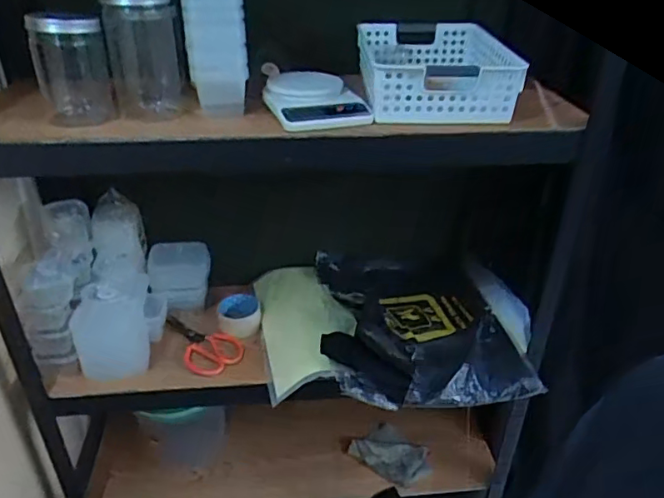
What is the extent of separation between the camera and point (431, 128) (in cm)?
77.4

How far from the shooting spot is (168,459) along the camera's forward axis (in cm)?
122.7

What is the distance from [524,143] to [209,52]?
45.9cm

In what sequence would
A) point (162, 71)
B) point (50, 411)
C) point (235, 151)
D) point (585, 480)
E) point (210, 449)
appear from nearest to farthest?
point (235, 151) < point (162, 71) < point (50, 411) < point (585, 480) < point (210, 449)

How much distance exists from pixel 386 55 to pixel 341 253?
0.409 metres

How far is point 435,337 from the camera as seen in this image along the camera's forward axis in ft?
3.367

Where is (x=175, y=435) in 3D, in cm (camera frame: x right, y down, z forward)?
(-35.0, 41.8, 123.1)

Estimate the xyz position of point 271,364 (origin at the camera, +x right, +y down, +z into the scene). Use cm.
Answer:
(-10.9, 20.6, 98.6)

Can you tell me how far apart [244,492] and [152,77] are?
85.8 cm

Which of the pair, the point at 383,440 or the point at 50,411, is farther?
the point at 383,440

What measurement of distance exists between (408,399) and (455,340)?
0.173 m

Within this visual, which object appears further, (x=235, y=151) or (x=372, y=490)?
(x=372, y=490)

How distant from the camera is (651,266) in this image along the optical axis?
3.589 feet

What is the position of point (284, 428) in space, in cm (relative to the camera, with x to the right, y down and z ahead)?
(-11.4, 43.2, 132.6)

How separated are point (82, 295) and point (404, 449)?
0.761 meters

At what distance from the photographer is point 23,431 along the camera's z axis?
965mm

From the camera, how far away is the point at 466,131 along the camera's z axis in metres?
0.776

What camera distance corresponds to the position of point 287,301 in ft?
3.523

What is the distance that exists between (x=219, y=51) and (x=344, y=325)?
0.549 metres

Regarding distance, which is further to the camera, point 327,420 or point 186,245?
point 327,420

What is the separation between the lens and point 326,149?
0.761 meters

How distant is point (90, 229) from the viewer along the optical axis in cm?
101.4

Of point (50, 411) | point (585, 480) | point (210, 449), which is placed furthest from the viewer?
point (210, 449)
